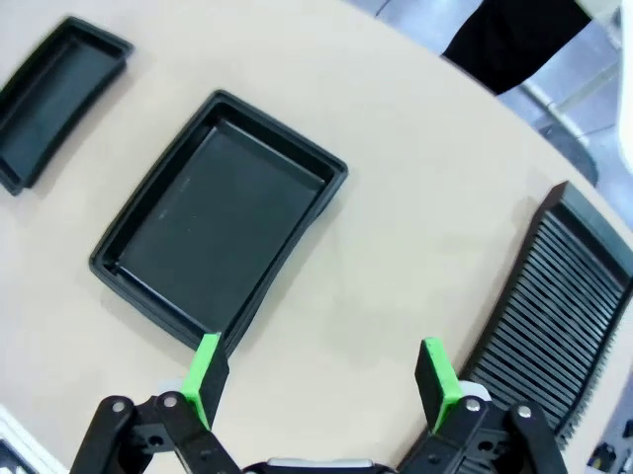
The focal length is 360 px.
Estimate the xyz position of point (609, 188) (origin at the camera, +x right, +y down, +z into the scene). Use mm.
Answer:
(1567, -314, 1398)

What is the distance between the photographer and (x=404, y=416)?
288mm

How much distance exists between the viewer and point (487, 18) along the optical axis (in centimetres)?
91.6

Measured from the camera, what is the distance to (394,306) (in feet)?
0.990

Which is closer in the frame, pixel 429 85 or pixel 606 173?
pixel 429 85

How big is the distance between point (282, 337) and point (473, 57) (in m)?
1.277

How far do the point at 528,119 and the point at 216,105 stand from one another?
1656 mm

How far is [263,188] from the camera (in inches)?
11.93

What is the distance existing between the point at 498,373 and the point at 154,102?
1.372 ft

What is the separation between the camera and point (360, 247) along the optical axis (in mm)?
306

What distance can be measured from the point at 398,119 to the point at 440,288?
16.9 cm

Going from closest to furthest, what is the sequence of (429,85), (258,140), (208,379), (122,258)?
(208,379) → (122,258) → (258,140) → (429,85)

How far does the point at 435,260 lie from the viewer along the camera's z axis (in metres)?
0.312

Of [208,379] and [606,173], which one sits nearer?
[208,379]

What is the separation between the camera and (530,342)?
11.47 inches

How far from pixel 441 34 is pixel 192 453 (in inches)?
74.68

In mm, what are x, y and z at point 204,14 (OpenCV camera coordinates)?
(-127, -265, 327)

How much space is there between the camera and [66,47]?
0.300 meters

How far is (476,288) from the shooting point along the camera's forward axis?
313mm

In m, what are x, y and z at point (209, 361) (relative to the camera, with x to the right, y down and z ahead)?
(-0.040, 0.043, 0.123)

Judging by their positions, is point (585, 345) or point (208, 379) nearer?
point (208, 379)

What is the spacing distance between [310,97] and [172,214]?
0.170 meters

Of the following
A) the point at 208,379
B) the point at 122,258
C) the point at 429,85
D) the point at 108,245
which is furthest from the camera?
the point at 429,85
